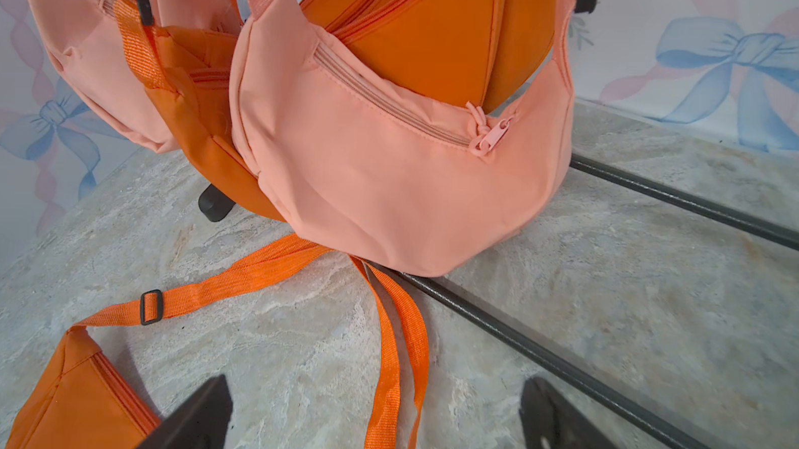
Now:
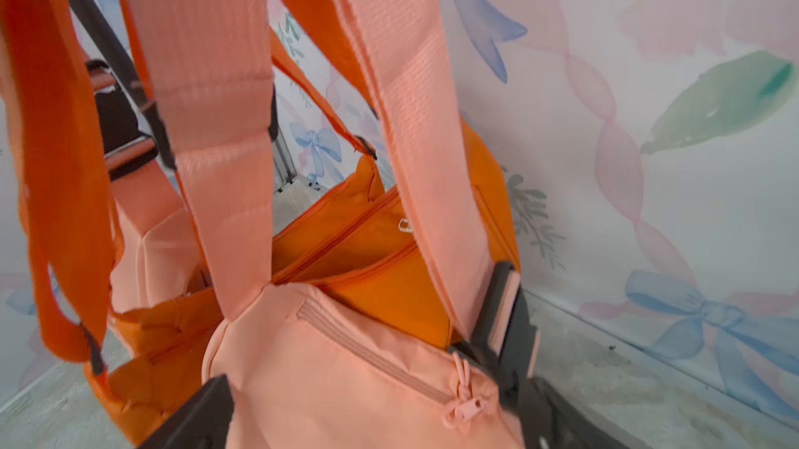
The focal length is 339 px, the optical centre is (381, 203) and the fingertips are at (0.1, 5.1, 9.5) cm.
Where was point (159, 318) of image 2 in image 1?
[189, 42]
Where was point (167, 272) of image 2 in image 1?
[183, 11]
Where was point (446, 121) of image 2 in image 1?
out of view
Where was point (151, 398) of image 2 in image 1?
[199, 112]
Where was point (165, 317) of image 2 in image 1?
[195, 44]
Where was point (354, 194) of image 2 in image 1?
out of view
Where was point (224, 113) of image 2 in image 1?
out of view
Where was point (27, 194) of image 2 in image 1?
out of view
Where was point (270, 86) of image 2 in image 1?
out of view
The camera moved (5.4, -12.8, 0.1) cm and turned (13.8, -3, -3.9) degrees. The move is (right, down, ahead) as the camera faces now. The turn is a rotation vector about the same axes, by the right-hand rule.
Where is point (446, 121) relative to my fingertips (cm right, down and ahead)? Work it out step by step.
Match in image 1: out of view, so can't triangulate
Depth by eye ≈ 11.3 cm
Right of the camera = (x − centre x) × depth / focal length = (446 − 381) × 11.3 / 339 = 2.2 cm
Down from the camera = (y − centre y) × depth / focal length = (121 − 203) × 11.3 / 339 = -2.7 cm
Offset = (right, down, depth) − fingertips = (2.2, -2.7, 11.3) − (0.1, 5.1, 9.5) = (2.1, -7.8, 1.8) cm
Between the fingers? no
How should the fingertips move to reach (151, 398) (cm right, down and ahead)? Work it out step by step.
Match in image 1: (199, 112)
Lens distortion: small, but non-square pixels can throw off triangulation
Depth by eye ≈ 21.6 cm
Right of the camera ≈ -14.6 cm
Down from the camera ≈ 11.6 cm
Offset = (right, down, depth) − fingertips = (-14.6, 11.6, 21.6) − (0.1, 5.1, 9.5) = (-14.7, 6.5, 12.1) cm
Between the fingers? no
